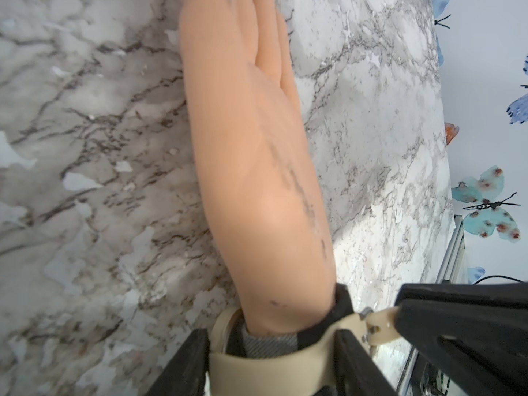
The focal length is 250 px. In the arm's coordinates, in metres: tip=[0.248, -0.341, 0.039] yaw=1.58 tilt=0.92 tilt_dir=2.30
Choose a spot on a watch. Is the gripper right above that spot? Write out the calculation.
Watch: at (265, 372)
Where the gripper would land: (266, 340)
Error right in the image ≈ -0.017 m
Error up in the image ≈ 0.001 m
Image right, in the arm's axes = (cos(yaw), sin(yaw)) = (cos(1.58), sin(1.58)) = (-0.009, 1.000)
Image up, in the arm's axes = (-sin(yaw), cos(yaw)) = (-1.000, -0.009)
Move = error right · image right + error up · image up = -0.017 · (-0.009, 1.000) + 0.001 · (-1.000, -0.009) = (-0.001, -0.017) m
Target = tip + move = (0.248, -0.341) + (-0.001, -0.017) = (0.247, -0.358) m
Distance to move = √((-0.001)² + (-0.017)²) = 0.017 m
Lined up (within 0.02 m)? 0.017 < 0.02, so yes
